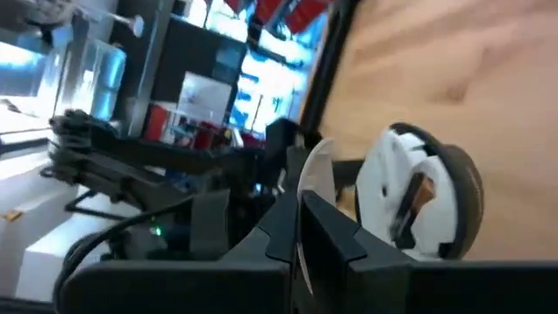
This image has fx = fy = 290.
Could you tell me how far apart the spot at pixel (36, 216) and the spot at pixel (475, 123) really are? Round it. 165 inches
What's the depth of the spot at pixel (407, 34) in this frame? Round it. 13 inches
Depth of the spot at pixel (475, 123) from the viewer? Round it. 8 inches
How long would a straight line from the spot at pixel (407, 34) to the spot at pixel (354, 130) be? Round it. 5 inches
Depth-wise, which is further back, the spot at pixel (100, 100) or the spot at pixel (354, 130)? the spot at pixel (100, 100)
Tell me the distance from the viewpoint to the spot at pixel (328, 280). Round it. 3 inches
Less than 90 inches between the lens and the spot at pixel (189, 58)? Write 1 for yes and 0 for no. 0
